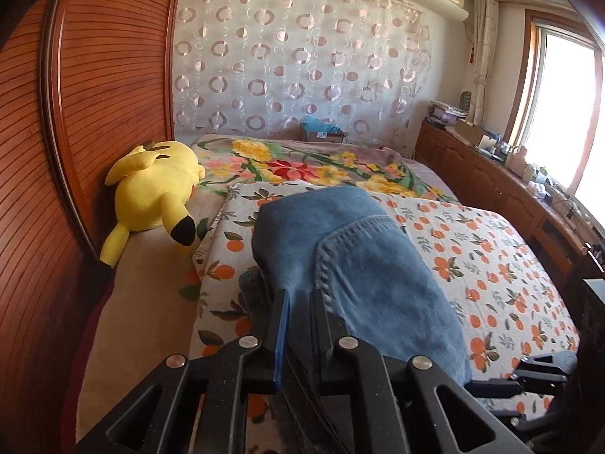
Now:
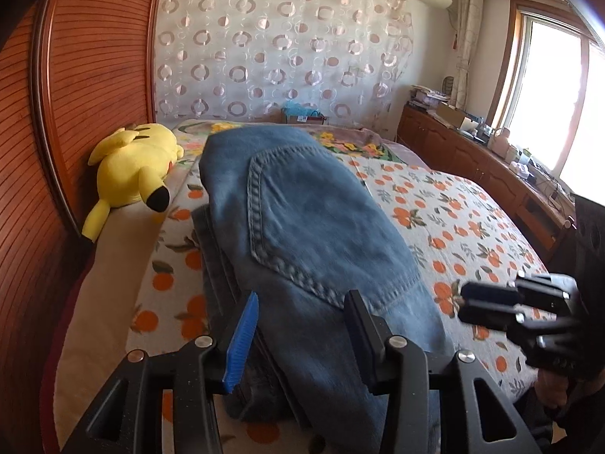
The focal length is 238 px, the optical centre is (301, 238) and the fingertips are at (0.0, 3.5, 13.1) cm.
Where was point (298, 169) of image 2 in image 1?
[365, 253]
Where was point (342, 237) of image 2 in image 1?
[409, 333]
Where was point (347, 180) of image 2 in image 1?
[410, 259]
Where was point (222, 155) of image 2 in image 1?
[285, 241]
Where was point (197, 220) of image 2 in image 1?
[246, 289]
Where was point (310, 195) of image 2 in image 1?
[377, 284]
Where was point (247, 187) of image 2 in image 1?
[315, 282]
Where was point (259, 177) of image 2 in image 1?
[328, 269]
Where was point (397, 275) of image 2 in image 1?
[450, 363]
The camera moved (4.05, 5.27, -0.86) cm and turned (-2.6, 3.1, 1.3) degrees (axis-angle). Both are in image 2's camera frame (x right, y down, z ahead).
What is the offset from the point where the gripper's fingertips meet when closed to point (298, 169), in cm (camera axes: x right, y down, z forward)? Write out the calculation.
Match in image 1: (365, 253)
Lens distortion: small
With the camera's turn undone = (365, 253) rotated by (2.6, -3.1, -1.3) degrees = (351, 241)
Shift in y = 241 - 169 = 72 px
Pixels from centre = 241 - 238 = 3 px
Depth = (focal length * move down - pixels from centre * move ahead) / shift = (238 * 5.27 - 3 * (-0.86)) / 72 = (1254.26 - (-2.58)) / 72 = 1256.84 / 72 = 17.5 cm
Right of the camera: about -0.2 cm
Down from the camera: about -5.2 cm
Offset = (right, down, depth) - fingertips = (-0.2, -5.2, 17.5) - (0.0, 3.5, 13.1) = (-0.2, -8.7, 4.4) cm
Between the fingers? no
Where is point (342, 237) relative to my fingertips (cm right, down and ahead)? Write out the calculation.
Match in image 1: (409, 333)
Lens distortion: too large to triangulate
Depth: about 15.1 cm
Right of the camera = (x - centre x) * depth / focal length = (342 - 301) * 15.1 / 238 = 2.6 cm
Down from the camera = (y - centre y) * depth / focal length = (237 - 238) * 15.1 / 238 = -0.1 cm
Offset = (right, down, depth) - fingertips = (2.6, -0.1, 15.1) - (0.0, 3.5, 13.1) = (2.6, -3.6, 2.0) cm
Between the fingers? no
